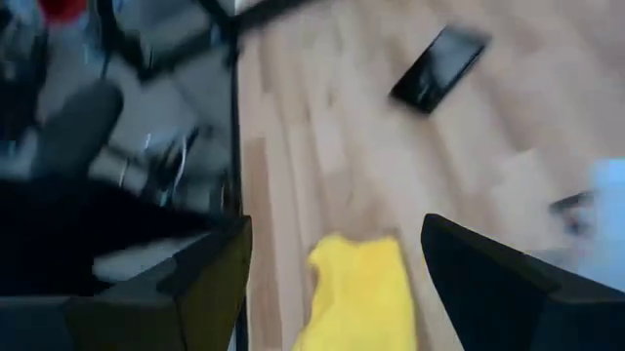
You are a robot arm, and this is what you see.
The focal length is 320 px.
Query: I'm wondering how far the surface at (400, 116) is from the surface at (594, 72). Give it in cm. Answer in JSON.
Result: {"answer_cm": 24.4}
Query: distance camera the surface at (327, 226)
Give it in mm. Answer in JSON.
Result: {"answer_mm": 461}
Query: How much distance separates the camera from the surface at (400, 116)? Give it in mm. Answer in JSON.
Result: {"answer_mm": 491}
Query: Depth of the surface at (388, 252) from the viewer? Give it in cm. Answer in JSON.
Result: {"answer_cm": 39.7}
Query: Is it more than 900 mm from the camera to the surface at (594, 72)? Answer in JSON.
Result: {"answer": false}
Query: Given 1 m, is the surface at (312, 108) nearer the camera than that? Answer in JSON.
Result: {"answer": true}
